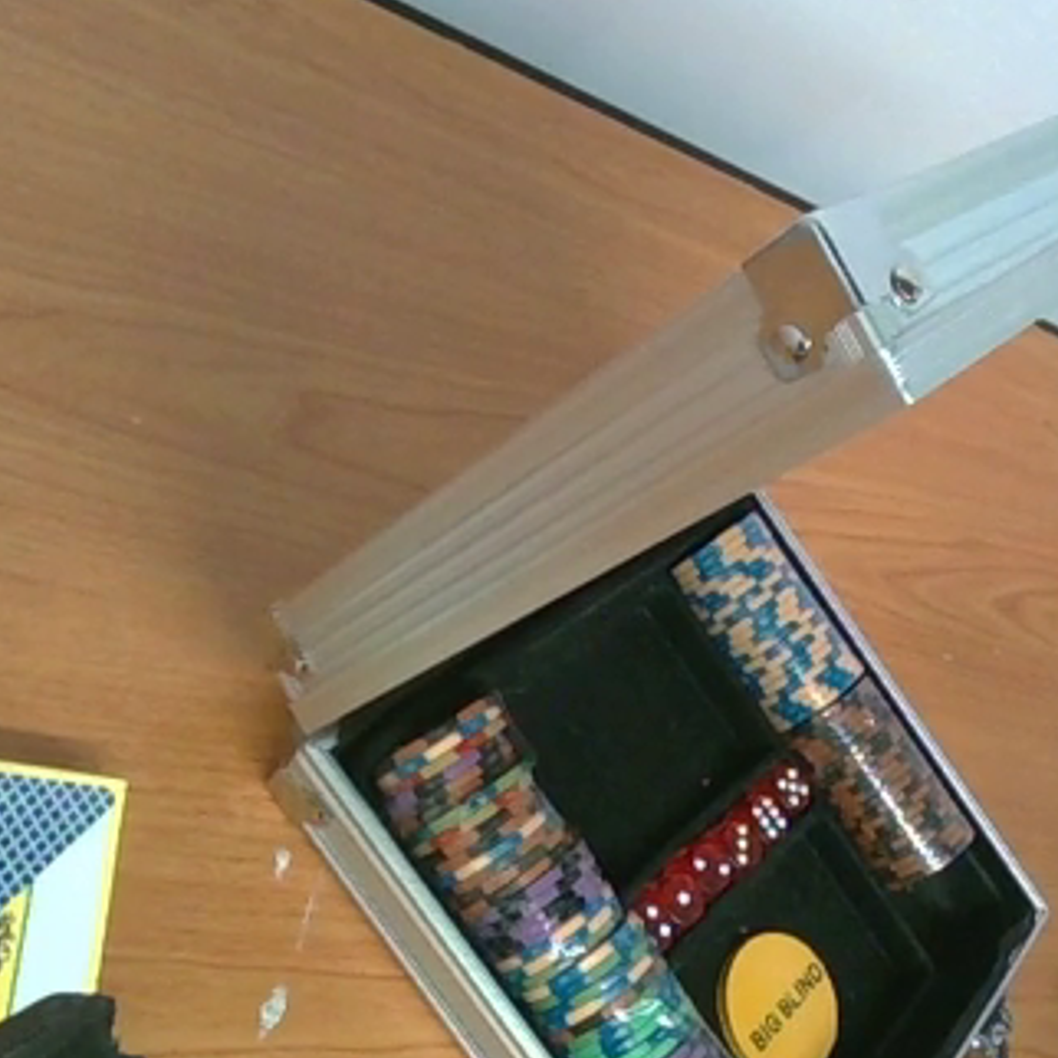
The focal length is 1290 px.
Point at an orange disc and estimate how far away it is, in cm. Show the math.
Pixel: (773, 1010)
Opposite edges: (729, 959), (827, 1057)
Size in the image = sqrt((827 - 729)**2 + (1057 - 959)**2) = 139 px
Physical size ~ 4.7 cm
Distance = focal length * physical size / size in the image = 1290 * 4.7 / 139 = 43.6 cm
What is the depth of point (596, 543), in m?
0.234
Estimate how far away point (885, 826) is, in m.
0.445
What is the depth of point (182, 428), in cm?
37.7
